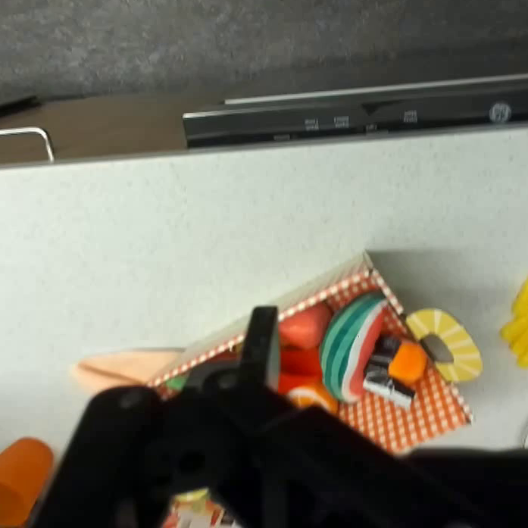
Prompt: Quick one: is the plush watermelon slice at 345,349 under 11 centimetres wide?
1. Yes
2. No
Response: 1

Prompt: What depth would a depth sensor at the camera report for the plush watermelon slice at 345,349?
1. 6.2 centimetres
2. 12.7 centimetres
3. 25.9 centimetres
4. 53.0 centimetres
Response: 4

